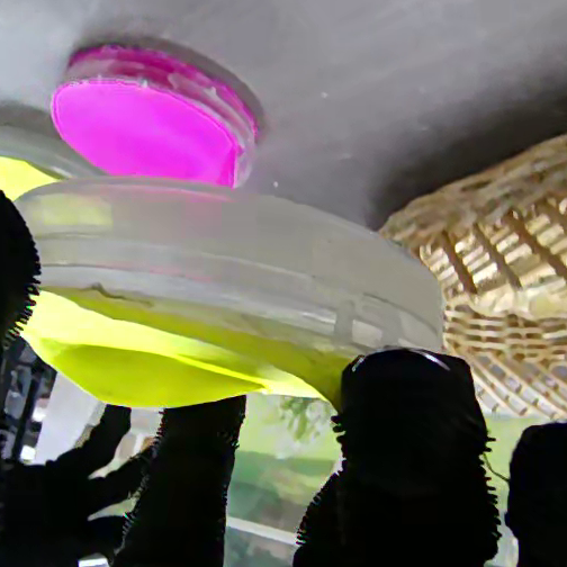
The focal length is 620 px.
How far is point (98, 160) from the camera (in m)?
0.30
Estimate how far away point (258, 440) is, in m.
0.87
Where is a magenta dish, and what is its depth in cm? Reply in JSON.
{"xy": [152, 119], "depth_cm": 25.6}
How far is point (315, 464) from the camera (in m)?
0.79
